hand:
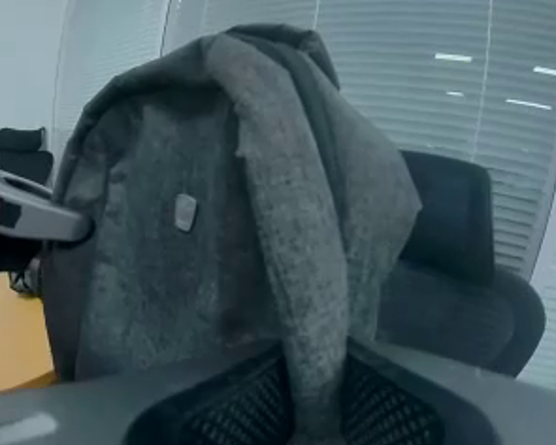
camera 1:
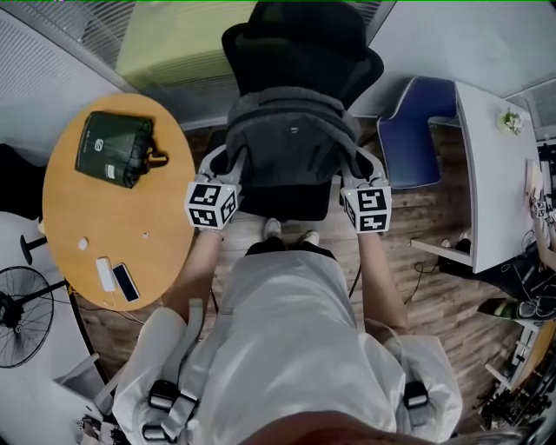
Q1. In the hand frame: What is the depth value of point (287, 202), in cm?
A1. 9.7

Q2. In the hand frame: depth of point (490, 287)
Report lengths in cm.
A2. 34.0

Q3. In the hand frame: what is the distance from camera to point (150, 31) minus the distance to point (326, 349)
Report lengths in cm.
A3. 76.7

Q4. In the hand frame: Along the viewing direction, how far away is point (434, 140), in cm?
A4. 48.1

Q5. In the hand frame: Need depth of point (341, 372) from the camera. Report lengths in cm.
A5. 9.5

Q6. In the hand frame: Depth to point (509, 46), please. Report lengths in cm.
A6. 36.2

